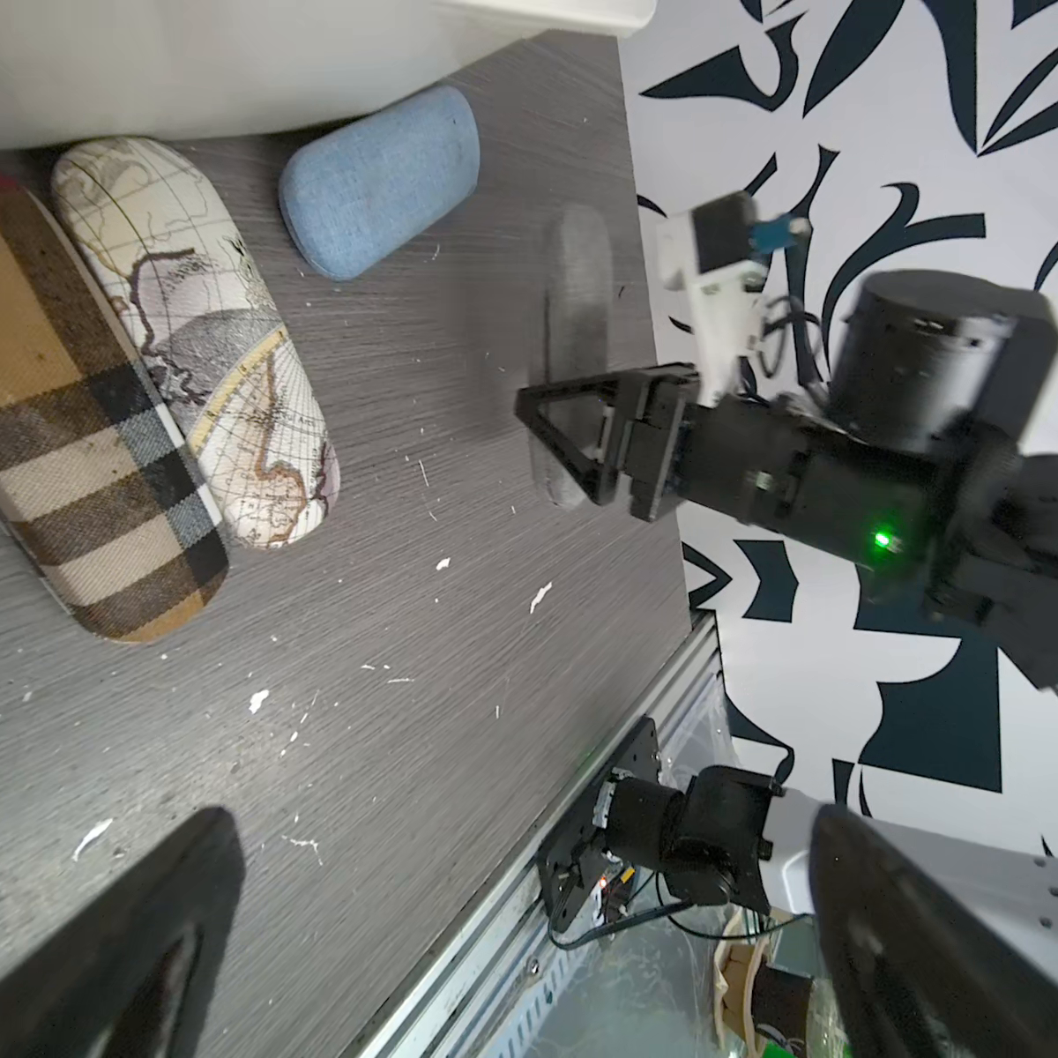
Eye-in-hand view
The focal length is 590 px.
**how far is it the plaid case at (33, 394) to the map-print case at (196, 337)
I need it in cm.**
6cm

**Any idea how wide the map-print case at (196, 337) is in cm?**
6cm

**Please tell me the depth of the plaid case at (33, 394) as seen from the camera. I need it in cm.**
18cm

